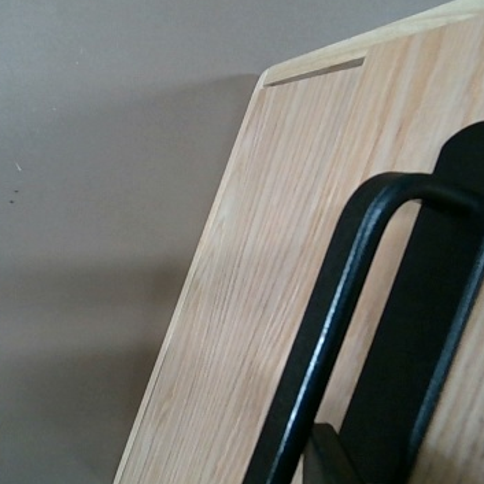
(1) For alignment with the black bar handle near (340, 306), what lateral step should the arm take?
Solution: right: 5.3 centimeters
